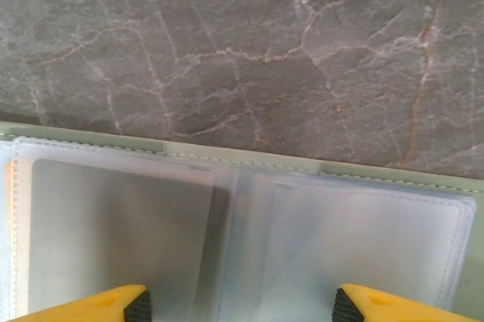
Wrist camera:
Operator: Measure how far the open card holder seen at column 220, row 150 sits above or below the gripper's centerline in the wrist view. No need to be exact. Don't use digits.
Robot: thirty-nine millimetres up
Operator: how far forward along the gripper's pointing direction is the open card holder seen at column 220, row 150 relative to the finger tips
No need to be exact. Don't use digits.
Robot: seventeen millimetres
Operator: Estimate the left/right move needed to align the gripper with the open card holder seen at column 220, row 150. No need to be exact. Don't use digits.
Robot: six millimetres left
